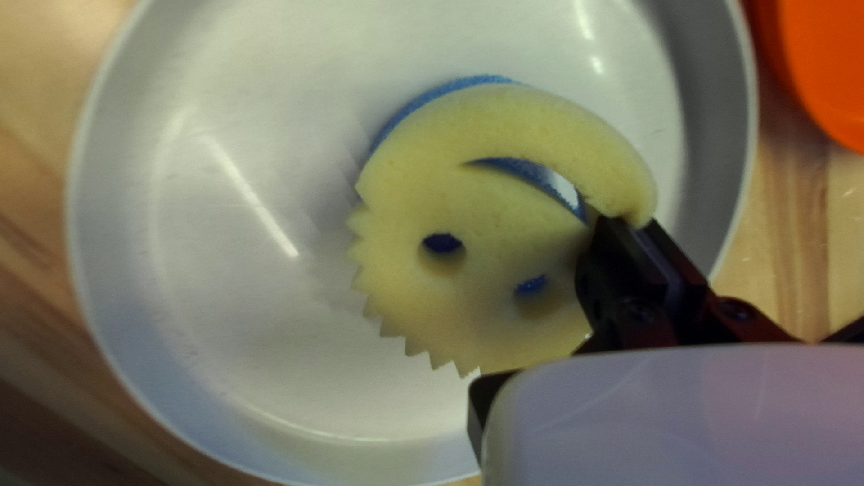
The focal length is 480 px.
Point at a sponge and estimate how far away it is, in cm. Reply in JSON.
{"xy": [486, 198], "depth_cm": 14.2}
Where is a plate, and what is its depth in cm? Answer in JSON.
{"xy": [226, 360], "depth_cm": 19.4}
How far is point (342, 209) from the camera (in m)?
0.181
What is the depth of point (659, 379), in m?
0.074
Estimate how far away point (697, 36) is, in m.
0.177
